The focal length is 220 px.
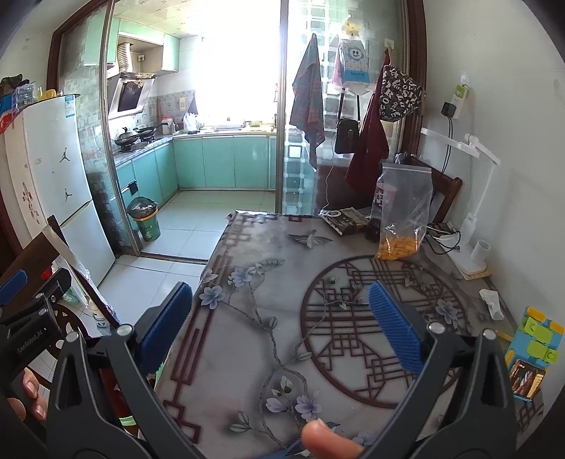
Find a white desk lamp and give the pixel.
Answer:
(467, 231)

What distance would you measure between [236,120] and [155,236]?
1.836 meters

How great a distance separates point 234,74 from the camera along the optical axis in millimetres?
2421

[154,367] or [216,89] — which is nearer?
[154,367]

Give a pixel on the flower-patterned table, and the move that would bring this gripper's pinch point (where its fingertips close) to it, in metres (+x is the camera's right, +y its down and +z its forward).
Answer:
(282, 282), offset (0.002, 0.107, 0.368)

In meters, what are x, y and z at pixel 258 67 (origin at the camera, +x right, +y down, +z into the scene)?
(-0.302, -2.045, 2.353)

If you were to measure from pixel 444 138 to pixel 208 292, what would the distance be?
108.8cm

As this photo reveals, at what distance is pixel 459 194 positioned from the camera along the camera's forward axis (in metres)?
0.656

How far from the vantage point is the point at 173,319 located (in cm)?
8.9

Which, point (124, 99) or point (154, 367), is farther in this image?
point (124, 99)

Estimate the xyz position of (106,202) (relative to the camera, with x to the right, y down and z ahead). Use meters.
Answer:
(-1.453, -0.155, 1.370)

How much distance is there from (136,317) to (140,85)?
249.4 cm

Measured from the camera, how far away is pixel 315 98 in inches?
36.50

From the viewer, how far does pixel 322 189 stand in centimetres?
124.5

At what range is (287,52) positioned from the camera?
0.858 metres

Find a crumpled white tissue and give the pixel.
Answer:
[493, 303]

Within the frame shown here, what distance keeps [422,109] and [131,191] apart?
238.5cm

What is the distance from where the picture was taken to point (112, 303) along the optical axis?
3.704 feet

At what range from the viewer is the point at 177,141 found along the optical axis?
243.9 centimetres

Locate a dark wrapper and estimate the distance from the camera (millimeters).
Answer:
(344,221), 683 millimeters
